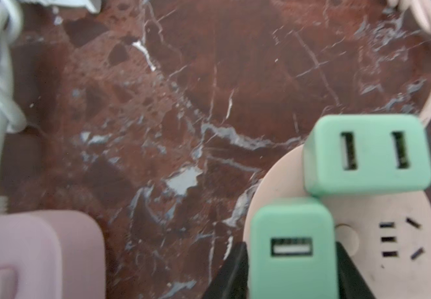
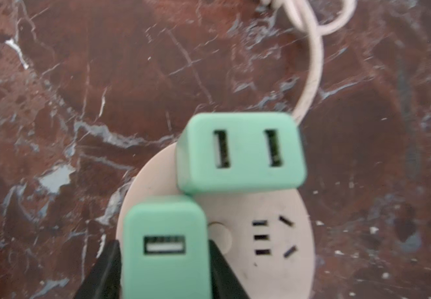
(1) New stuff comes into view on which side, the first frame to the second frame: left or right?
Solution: Right.
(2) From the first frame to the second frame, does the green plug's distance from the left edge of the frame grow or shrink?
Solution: Shrink.
